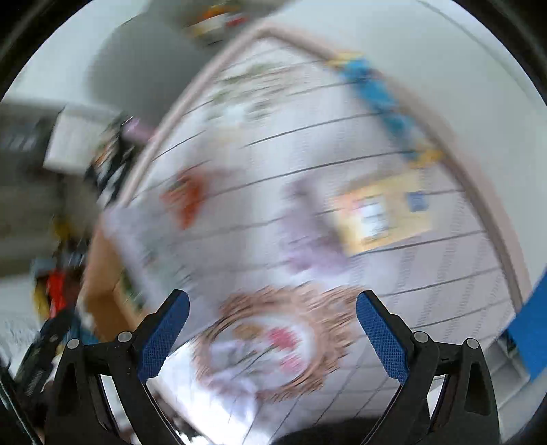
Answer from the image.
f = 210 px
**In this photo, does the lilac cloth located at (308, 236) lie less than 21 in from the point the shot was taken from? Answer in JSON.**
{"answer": true}

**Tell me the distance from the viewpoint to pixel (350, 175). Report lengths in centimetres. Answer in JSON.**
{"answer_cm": 23.6}

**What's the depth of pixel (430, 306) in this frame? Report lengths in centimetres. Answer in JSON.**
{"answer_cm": 20.5}

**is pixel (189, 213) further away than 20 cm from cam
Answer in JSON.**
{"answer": true}

